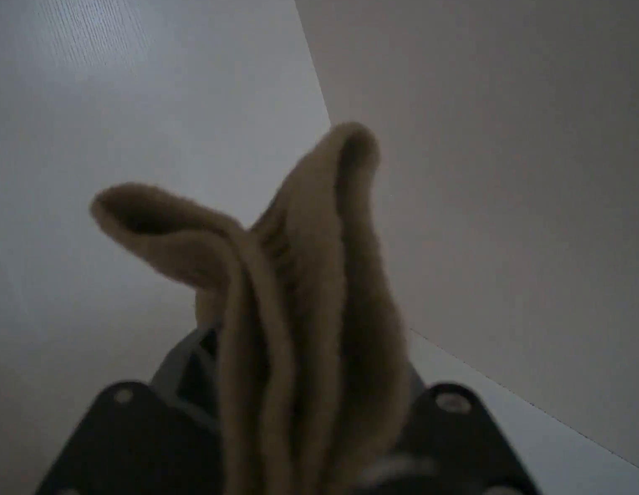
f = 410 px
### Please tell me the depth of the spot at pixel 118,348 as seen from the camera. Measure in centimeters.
46.6

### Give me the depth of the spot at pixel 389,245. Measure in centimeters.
51.5

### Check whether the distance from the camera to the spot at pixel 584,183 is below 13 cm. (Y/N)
N

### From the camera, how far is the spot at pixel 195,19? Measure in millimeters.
415

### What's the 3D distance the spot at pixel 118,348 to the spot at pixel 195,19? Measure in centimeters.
39.4

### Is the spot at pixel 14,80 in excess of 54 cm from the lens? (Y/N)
N

